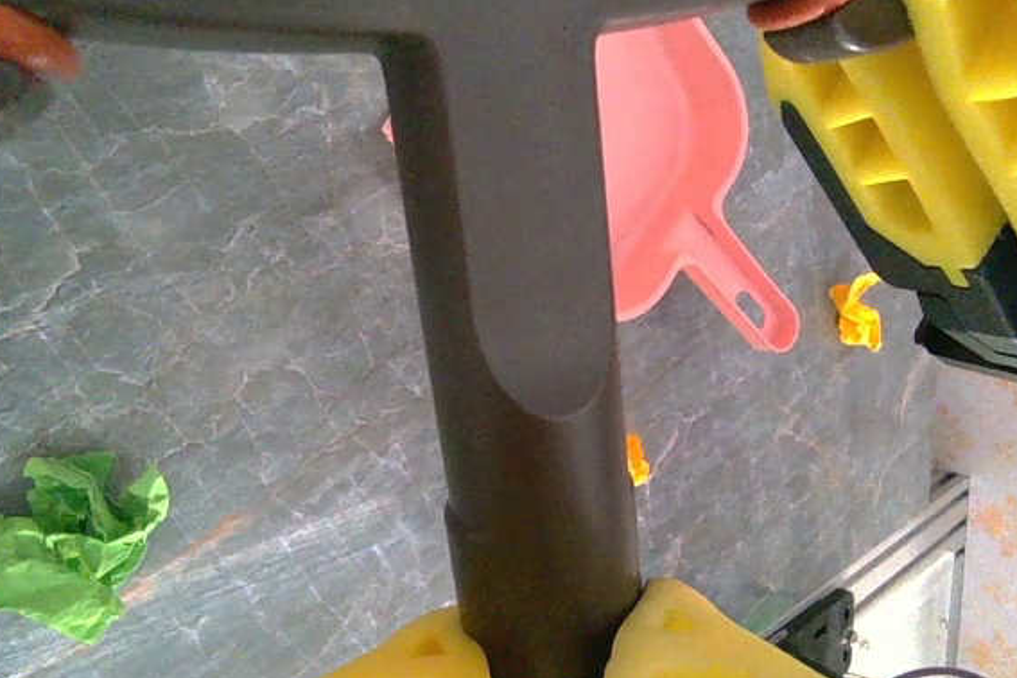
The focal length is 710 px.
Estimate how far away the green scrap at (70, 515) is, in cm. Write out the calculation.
Physical span: about 4.7 cm
Endpoints: (25, 616), (99, 453)
Apparent span = sqrt((99 - 25)^2 + (616 - 453)^2) = 179 px
Distance = focal length * physical span / apparent span = 710 * 4.7 / 179 = 18.6 cm
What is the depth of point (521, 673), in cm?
7.6
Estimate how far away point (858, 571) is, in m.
0.534
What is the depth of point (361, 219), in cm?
24.7
